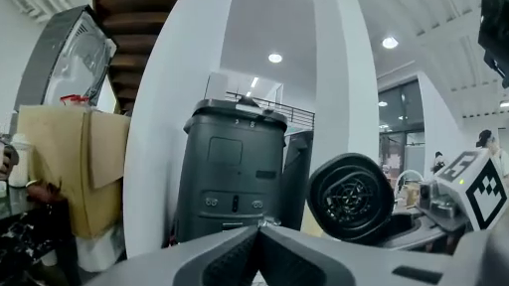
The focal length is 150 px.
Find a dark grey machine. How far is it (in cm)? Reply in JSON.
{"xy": [233, 172], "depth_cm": 71.0}
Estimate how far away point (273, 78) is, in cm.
596.1
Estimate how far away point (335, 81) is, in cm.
59.4
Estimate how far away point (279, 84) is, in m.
6.17
